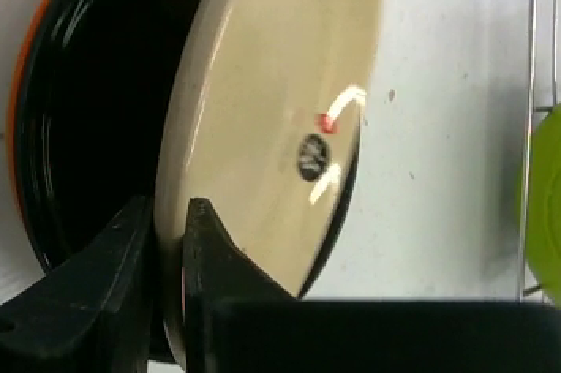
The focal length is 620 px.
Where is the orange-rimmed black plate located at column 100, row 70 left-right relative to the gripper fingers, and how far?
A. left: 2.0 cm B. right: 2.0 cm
A.
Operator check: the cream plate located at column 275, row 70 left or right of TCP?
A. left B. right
B.
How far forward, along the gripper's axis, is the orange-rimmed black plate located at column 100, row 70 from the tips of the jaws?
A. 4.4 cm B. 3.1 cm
A.
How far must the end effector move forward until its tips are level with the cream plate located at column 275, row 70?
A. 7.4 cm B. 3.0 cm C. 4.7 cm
A.
